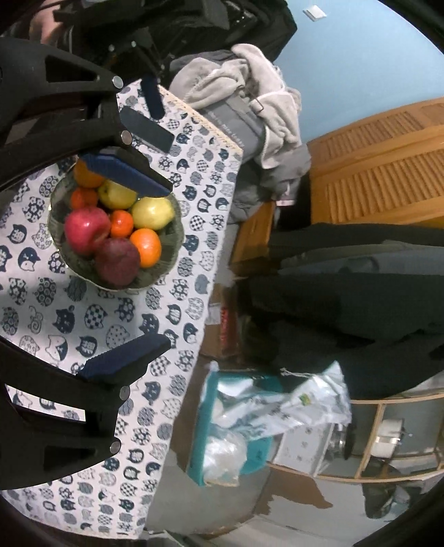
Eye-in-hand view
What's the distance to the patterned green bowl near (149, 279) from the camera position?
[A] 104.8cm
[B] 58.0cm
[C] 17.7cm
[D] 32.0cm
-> [D] 32.0cm
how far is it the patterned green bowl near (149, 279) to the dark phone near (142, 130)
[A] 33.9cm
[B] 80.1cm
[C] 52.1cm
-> [A] 33.9cm
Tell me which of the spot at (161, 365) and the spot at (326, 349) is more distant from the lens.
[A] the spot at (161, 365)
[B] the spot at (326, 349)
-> [B] the spot at (326, 349)
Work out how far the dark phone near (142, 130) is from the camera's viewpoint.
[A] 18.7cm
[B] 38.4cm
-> [B] 38.4cm
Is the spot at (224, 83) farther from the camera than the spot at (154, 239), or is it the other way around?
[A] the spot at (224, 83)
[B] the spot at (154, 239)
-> [A] the spot at (224, 83)
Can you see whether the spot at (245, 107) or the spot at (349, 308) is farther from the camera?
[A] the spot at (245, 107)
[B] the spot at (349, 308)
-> [A] the spot at (245, 107)
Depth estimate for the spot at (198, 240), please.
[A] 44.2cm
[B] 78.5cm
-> [A] 44.2cm
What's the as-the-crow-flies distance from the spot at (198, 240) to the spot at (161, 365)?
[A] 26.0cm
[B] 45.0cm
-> [A] 26.0cm
